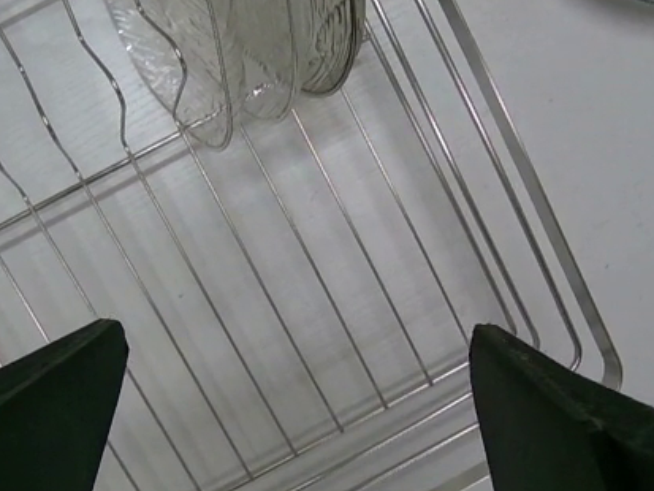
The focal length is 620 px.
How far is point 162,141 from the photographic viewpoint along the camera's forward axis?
1.178ft

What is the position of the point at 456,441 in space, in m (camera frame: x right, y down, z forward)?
(0.082, 0.124, 0.392)

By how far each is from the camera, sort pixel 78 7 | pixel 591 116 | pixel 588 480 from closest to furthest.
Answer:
pixel 588 480 → pixel 78 7 → pixel 591 116

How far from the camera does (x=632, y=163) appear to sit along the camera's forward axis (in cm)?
39.0

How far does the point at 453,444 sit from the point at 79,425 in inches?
12.34

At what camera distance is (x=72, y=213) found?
0.357 m

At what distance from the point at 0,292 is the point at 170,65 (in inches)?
6.46

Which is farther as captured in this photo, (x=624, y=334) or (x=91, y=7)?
(x=624, y=334)

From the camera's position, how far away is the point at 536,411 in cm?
10.1

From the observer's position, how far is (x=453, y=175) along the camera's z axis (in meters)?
0.379

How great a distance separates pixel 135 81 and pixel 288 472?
0.250m

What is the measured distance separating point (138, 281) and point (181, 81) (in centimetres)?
11.8

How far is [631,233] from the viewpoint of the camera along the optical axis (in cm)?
39.3

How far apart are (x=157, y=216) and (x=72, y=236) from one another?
0.167ft

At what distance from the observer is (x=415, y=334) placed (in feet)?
1.259

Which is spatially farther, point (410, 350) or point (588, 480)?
point (410, 350)

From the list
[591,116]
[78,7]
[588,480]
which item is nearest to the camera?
[588,480]

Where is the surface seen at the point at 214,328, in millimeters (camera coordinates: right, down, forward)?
(-67, 50, 369)

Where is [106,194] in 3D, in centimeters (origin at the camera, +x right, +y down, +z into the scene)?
(-12.8, -3.0, 35.9)

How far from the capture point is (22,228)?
35.5cm

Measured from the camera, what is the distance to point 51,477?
0.108m

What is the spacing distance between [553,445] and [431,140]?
299mm

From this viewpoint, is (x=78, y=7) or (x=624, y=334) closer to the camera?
(x=78, y=7)
